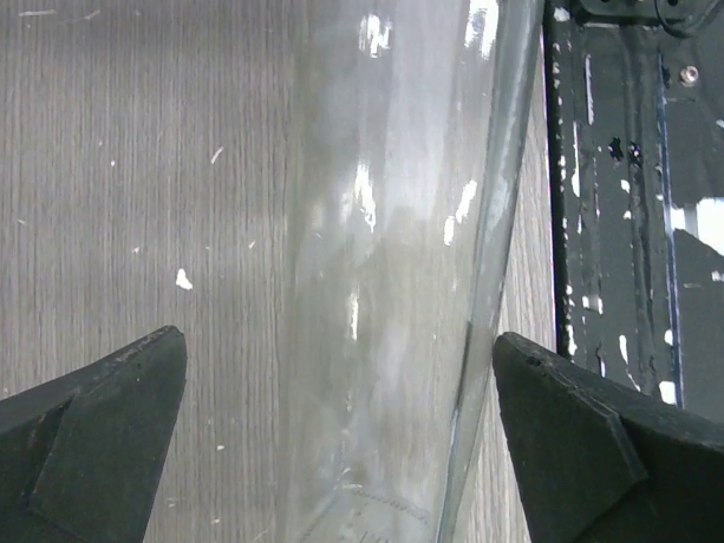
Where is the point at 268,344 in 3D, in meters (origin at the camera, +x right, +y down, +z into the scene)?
(-0.046, 0.036, 0.251)

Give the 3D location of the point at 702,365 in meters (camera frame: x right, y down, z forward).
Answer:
(0.183, 0.051, 0.277)

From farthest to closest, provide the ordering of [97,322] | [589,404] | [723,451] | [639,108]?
[639,108] → [97,322] → [589,404] → [723,451]

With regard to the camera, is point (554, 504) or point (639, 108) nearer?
point (554, 504)

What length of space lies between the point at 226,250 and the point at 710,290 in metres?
0.26

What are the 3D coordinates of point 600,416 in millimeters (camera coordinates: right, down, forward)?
(40, 24, 86)

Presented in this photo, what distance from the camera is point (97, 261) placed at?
243 mm

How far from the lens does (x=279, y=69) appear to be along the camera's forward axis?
0.868 ft

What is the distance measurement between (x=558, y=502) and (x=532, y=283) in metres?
0.18

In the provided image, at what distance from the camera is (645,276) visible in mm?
280

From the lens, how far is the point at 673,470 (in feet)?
0.22

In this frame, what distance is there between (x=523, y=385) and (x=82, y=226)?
21.8 cm

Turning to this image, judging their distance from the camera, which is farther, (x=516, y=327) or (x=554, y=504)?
(x=516, y=327)

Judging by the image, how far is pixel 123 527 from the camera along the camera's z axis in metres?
0.11

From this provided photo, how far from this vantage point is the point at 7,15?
0.25 metres

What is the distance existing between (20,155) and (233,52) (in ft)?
0.38

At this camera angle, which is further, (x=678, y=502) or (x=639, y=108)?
(x=639, y=108)

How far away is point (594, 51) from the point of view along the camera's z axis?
0.29m

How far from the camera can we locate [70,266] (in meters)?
0.24

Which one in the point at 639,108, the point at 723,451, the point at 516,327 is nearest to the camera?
the point at 723,451

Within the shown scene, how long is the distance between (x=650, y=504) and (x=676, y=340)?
0.24 meters

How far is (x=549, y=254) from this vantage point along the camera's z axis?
0.28 metres

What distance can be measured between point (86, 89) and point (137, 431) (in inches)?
8.10
